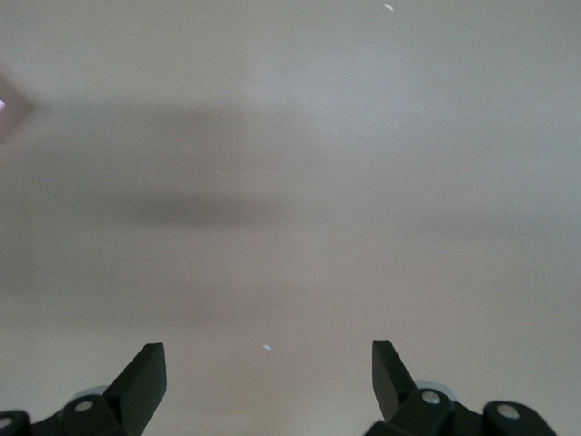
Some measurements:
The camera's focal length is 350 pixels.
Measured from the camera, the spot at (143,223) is 42 centimetres away.
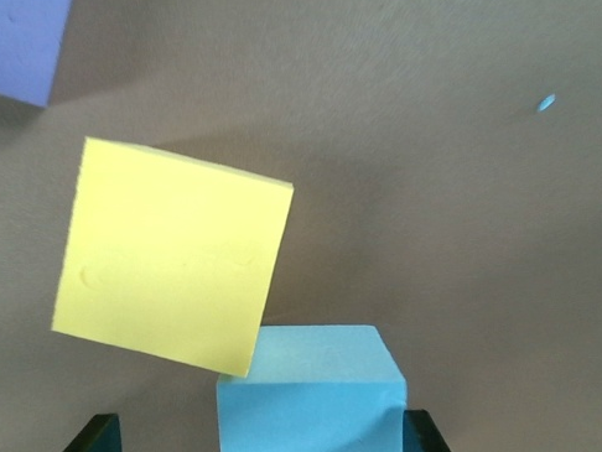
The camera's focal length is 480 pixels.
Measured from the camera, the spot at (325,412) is 15 centimetres away.
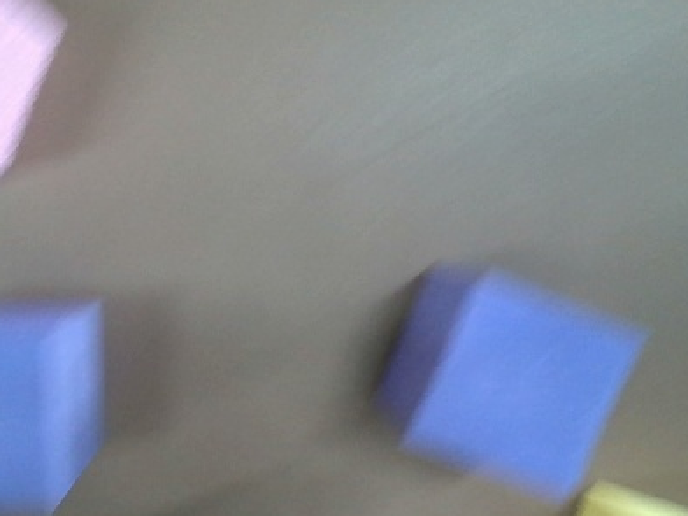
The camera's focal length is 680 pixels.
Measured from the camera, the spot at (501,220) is 28 centimetres away.
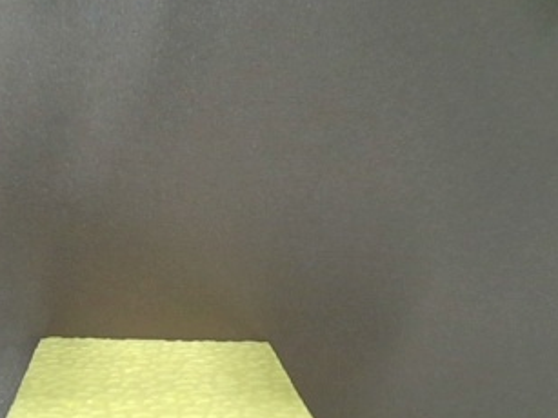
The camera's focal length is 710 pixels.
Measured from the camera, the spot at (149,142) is 17 centimetres away.
